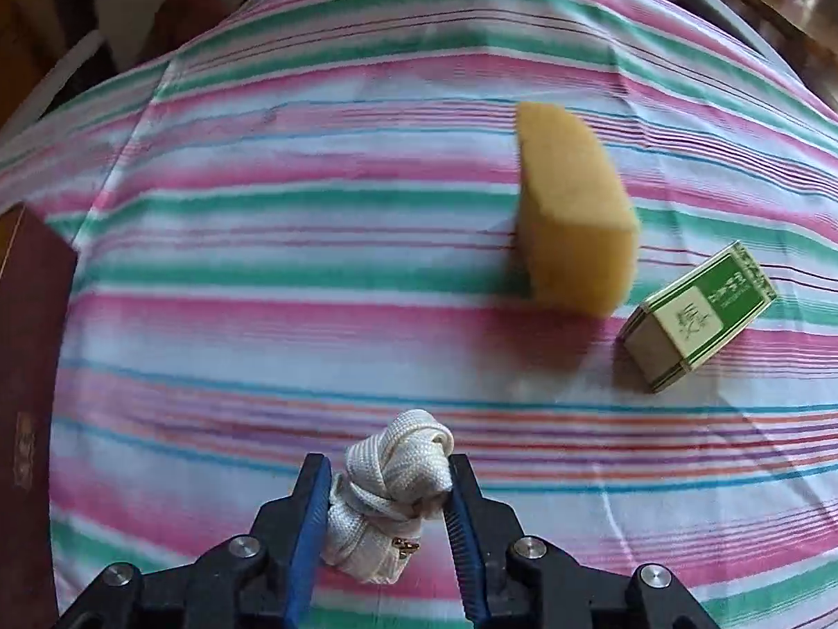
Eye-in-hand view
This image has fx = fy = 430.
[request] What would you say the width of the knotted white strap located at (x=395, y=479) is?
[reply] 2.9 centimetres
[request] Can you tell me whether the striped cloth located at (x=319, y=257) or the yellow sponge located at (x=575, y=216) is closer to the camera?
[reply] the yellow sponge
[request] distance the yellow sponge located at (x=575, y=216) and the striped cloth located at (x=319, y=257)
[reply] 10.9 centimetres
